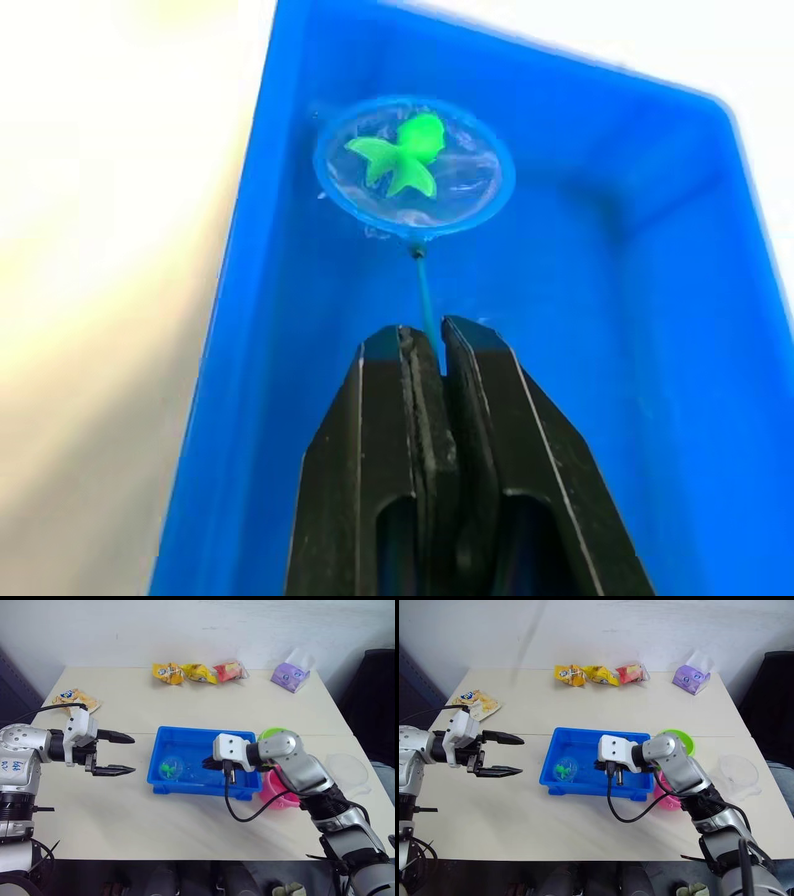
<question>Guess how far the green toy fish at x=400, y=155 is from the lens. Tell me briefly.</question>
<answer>16.6 cm from the camera.</answer>
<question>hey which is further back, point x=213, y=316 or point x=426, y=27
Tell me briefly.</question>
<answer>Point x=426, y=27, by depth.</answer>
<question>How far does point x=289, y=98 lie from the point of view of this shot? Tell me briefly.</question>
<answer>Depth: 16.3 cm.</answer>
